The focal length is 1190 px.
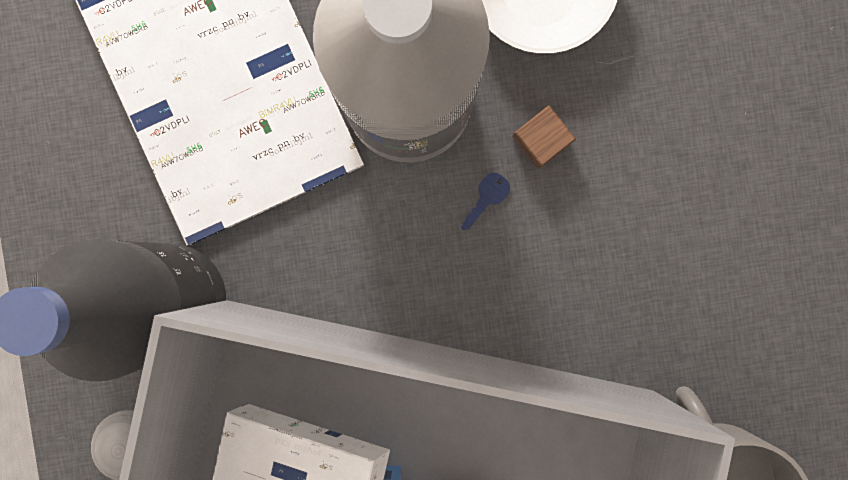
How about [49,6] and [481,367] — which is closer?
[481,367]

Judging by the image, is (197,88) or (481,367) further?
(197,88)

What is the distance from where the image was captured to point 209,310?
2.321 ft

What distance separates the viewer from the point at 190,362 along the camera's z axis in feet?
2.327

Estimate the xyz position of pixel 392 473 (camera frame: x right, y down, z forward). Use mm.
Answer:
(-21, 154, 789)

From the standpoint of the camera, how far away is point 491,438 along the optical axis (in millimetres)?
820

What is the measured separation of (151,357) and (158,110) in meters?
0.262

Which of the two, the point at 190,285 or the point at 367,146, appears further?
the point at 367,146

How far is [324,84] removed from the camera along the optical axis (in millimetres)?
816

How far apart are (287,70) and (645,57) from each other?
0.247 m

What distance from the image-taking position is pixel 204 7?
2.681ft

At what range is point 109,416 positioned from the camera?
795 mm

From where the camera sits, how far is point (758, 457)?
81.8cm

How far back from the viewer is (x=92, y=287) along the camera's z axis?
591 mm

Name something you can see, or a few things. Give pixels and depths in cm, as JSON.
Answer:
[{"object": "key", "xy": [488, 196], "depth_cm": 82.2}, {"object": "bottle", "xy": [403, 70], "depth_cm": 55.5}]

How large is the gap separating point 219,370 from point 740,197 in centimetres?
37.8

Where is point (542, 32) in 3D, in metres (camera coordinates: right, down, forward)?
(0.081, -0.142, 0.819)

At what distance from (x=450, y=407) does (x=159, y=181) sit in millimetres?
252
